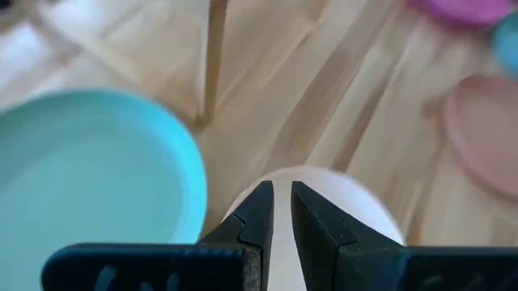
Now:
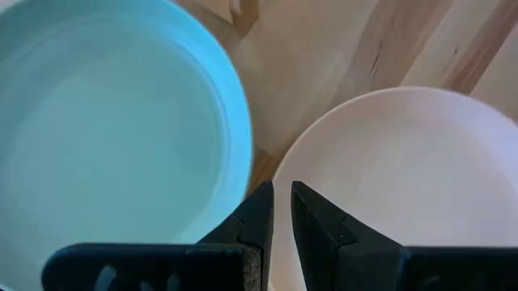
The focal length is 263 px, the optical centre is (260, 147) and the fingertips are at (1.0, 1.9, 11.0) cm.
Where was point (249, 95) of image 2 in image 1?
[206, 166]
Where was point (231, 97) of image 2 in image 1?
[191, 168]
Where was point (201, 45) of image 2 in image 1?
[173, 133]
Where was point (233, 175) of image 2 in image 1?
[188, 226]
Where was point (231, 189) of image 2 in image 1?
[186, 236]
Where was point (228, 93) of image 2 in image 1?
[190, 165]
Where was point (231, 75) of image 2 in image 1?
[192, 152]
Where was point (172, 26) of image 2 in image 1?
[152, 119]
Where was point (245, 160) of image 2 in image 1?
[200, 216]
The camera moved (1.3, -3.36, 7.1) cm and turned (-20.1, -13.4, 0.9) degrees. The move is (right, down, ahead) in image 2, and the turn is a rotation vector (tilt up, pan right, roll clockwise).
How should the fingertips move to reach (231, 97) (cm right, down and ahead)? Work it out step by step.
Same point in image 1: (191, 168)
Lens distortion: small
Without the rotation = (191, 168) rotated by (20.1, 13.4, -0.9) degrees = (253, 75)
Shift in x = 253 - 231 = 22 px
Pixels from centre = 253 - 260 = -7 px
Depth = (focal length * move right - pixels from centre * move ahead) / shift = (263 * 1.3 - (-7) * 7.1) / 22 = (341.9 - (-49.7)) / 22 = 391.6 / 22 = 17.8 cm
Right of the camera = (x - centre x) * depth / focal length = (231 - 260) * 17.8 / 263 = -2.0 cm
Down from the camera = (y - centre y) * depth / focal length = (97 - 147) * 17.8 / 263 = -3.4 cm
Offset = (right, down, depth) - fingertips = (-2.0, -3.4, 17.8) - (1.0, 1.9, 11.0) = (-3.0, -5.3, 6.8) cm
Between the fingers? no
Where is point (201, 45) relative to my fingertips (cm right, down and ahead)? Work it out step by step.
Same point in image 1: (173, 133)
Lens distortion: small
Without the rotation = (173, 133) rotated by (20.1, 13.4, -0.9) degrees = (233, 38)
Shift in x = 233 - 201 = 32 px
Pixels from centre = 233 - 260 = -27 px
Depth = (focal length * move right - pixels from centre * move ahead) / shift = (263 * 1.3 - (-27) * 7.1) / 32 = (341.9 - (-191.7)) / 32 = 533.6 / 32 = 16.7 cm
Right of the camera = (x - centre x) * depth / focal length = (201 - 260) * 16.7 / 263 = -3.7 cm
Down from the camera = (y - centre y) * depth / focal length = (45 - 147) * 16.7 / 263 = -6.5 cm
Offset = (right, down, depth) - fingertips = (-3.7, -6.5, 16.7) - (1.0, 1.9, 11.0) = (-4.7, -8.4, 5.7) cm
Between the fingers? no
